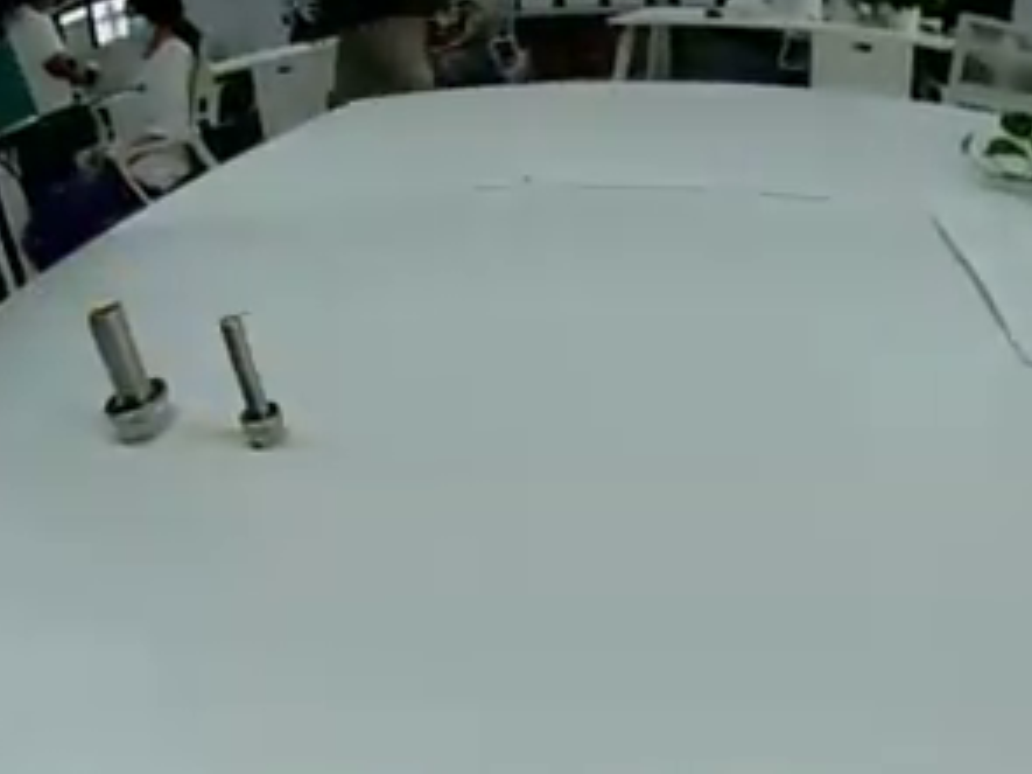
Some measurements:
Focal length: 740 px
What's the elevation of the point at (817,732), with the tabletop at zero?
0.000 m.
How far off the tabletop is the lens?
0.176 m.
